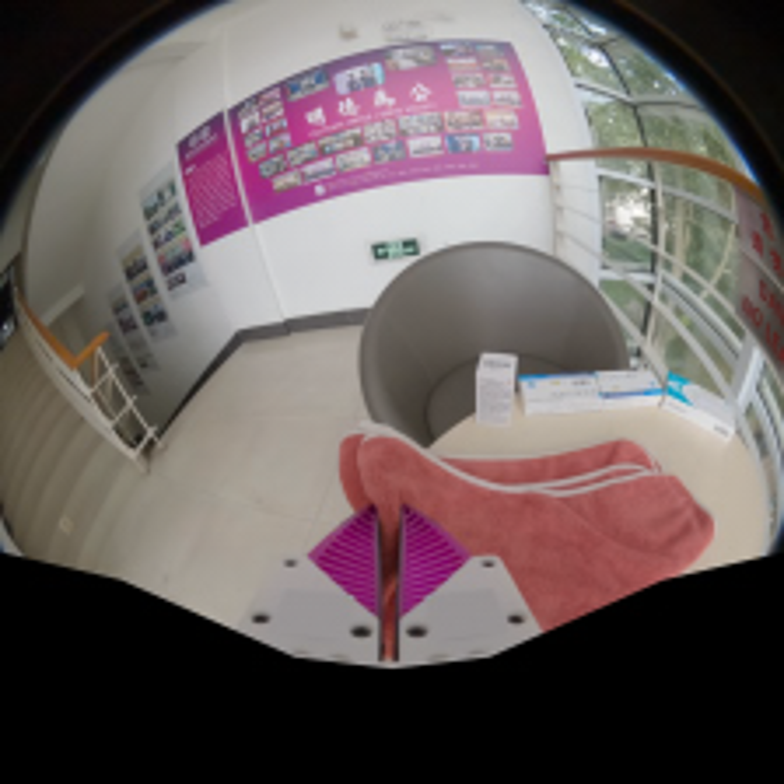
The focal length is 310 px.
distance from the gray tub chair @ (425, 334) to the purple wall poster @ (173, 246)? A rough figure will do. 290 centimeters
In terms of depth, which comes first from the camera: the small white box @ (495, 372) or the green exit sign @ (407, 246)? The small white box
